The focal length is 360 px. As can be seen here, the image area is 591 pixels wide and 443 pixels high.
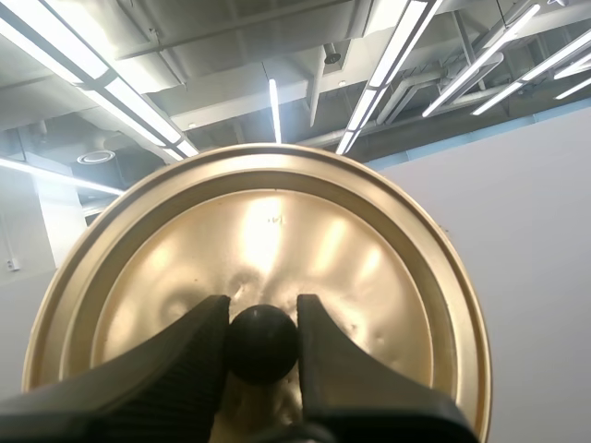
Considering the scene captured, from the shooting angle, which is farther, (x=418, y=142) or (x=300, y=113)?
(x=418, y=142)

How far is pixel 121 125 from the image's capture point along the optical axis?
3.080m

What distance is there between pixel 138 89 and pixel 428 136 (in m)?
4.206

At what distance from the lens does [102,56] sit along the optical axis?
1849mm

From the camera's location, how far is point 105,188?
12.912 feet

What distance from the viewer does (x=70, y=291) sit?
130mm

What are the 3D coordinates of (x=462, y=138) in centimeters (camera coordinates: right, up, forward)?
(238.8, 115.0, 527.9)

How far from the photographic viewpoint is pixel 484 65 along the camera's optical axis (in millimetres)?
3842

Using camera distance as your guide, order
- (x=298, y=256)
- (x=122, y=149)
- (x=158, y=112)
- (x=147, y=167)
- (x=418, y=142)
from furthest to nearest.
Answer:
(x=418, y=142) > (x=147, y=167) > (x=122, y=149) > (x=158, y=112) > (x=298, y=256)

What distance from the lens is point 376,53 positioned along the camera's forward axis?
3.659 metres

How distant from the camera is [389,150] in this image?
17.233 ft

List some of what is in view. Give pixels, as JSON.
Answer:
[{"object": "lid", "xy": [278, 222]}]

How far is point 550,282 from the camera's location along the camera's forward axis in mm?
497

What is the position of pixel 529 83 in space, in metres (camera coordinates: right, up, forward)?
(3.191, 1.857, 4.958)

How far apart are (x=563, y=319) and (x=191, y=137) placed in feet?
14.614

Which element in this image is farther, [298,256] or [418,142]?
[418,142]

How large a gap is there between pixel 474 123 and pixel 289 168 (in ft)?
19.361

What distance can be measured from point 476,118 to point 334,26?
12.685 ft
